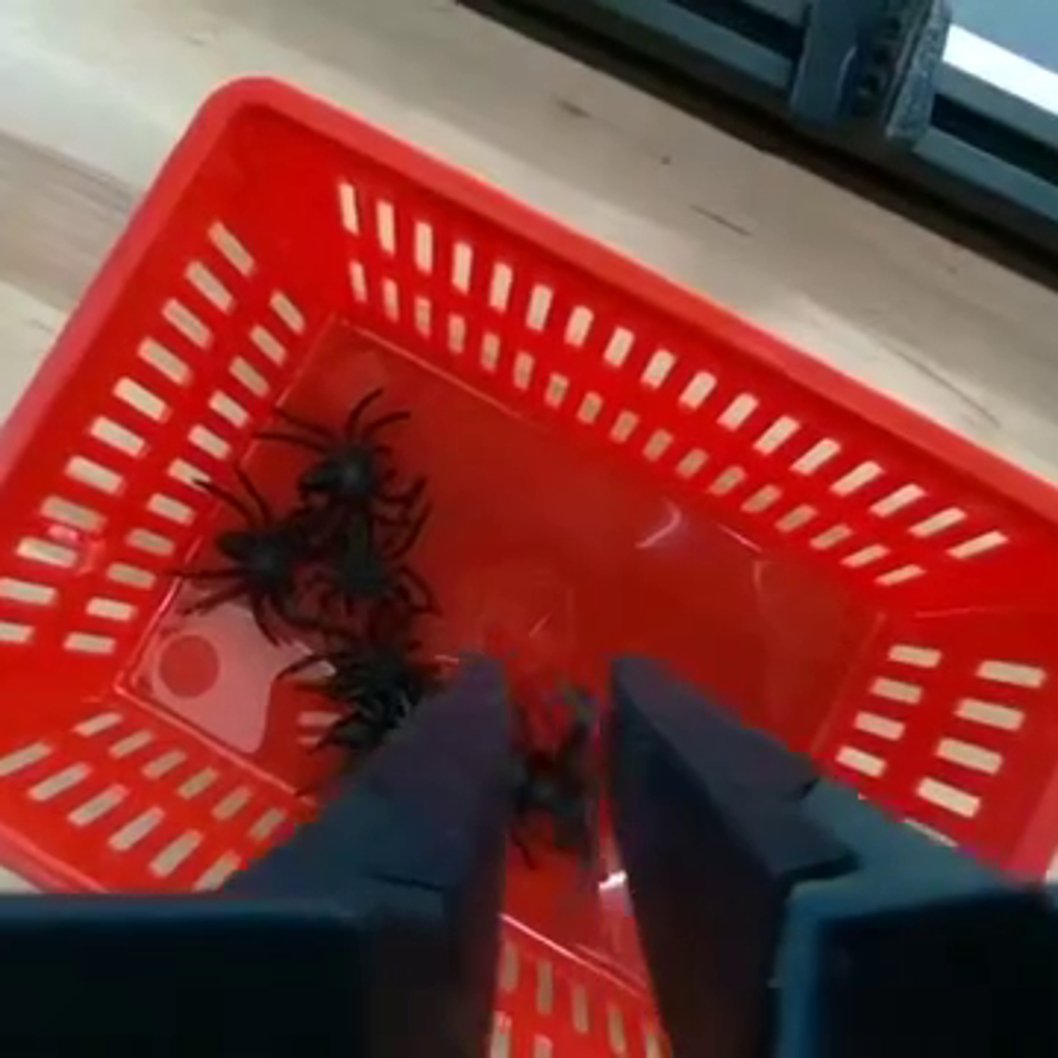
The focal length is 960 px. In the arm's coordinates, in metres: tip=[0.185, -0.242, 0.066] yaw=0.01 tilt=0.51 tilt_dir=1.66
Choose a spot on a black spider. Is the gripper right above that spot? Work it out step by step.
Black spider: at (553, 792)
Where the gripper would land: (553, 685)
Offset right in the image ≈ 0.000 m
Offset up in the image ≈ -0.019 m
Image right, in the arm's axes = (cos(yaw), sin(yaw)) = (cos(0.01), sin(0.01)) = (1.000, 0.010)
Image up, in the arm's axes = (-sin(yaw), cos(yaw)) = (-0.010, 1.000)
Move = offset right * image right + offset up * image up = 0.000 * (1.000, 0.010) + (-0.019) * (-0.010, 1.000) = (0.000, -0.019) m
Target = tip + move = (0.185, -0.242) + (0.000, -0.019) = (0.185, -0.261) m
Distance to move = sqrt(0.000^2 + (-0.019)^2) = 0.019 m
Lined up (within 0.02 m)? 0.019 < 0.02, so yes
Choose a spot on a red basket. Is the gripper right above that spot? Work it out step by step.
Red basket: at (254, 239)
Where the gripper would land: (553, 685)
Offset right in the image ≈ -0.049 m
Offset up in the image ≈ 0.073 m
Image right, in the arm's axes = (cos(yaw), sin(yaw)) = (cos(0.01), sin(0.01)) = (1.000, 0.010)
Image up, in the arm's axes = (-sin(yaw), cos(yaw)) = (-0.010, 1.000)
Move = offset right * image right + offset up * image up = -0.049 * (1.000, 0.010) + 0.073 * (-0.010, 1.000) = (-0.050, 0.073) m
Target = tip + move = (0.185, -0.242) + (-0.050, 0.073) = (0.135, -0.169) m
Distance to move = sqrt((-0.050)^2 + 0.073^2) = 0.088 m
Lined up (within 0.02 m)? 0.088 >= 0.02, so no
